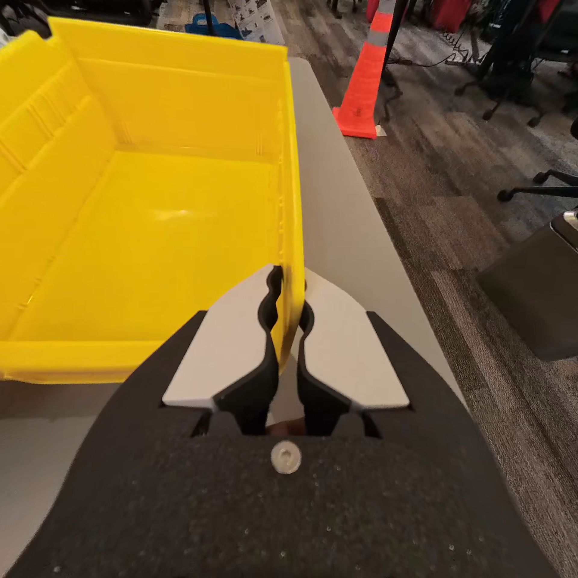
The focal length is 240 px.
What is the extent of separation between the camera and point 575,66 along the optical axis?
2.294 metres

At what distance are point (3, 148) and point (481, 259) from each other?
4.999ft

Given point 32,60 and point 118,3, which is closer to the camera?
point 32,60

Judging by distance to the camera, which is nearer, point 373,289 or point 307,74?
point 373,289

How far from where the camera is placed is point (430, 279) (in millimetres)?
1092

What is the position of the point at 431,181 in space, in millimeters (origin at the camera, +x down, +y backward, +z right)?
(-644, -1460, 860)

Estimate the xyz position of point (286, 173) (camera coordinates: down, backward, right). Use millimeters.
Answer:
(-75, -157, -2)

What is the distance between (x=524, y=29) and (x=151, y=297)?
114.50 inches

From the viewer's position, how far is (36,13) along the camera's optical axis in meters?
1.882

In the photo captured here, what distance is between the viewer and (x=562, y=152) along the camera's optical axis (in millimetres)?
1798

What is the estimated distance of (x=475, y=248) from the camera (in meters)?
1.216

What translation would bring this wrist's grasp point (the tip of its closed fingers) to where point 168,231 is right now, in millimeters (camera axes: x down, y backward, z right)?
(-45, -94, -117)

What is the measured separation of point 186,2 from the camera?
8.814 ft

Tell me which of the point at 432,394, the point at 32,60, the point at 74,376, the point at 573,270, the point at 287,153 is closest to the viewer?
the point at 432,394

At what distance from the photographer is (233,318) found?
9.0cm

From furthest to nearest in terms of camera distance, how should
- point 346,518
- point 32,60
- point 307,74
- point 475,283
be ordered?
1. point 475,283
2. point 307,74
3. point 32,60
4. point 346,518

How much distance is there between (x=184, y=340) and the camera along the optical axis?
0.080m

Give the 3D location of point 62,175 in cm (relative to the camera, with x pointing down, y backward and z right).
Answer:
(-10.1, -21.6, -20.2)

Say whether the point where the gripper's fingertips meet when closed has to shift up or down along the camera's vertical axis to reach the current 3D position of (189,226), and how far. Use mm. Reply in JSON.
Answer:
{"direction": "up", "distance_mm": 52}

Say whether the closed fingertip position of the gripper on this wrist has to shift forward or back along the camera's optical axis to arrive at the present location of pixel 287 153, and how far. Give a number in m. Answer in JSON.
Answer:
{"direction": "forward", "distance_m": 0.019}

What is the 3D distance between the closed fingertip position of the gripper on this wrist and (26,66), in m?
0.263

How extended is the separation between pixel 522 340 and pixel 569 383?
194 millimetres

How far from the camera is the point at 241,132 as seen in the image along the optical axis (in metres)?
0.286

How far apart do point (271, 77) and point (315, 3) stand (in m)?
4.629

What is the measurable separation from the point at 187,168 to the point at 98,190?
96 mm

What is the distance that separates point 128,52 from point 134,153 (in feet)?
0.303

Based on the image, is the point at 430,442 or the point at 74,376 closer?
the point at 430,442
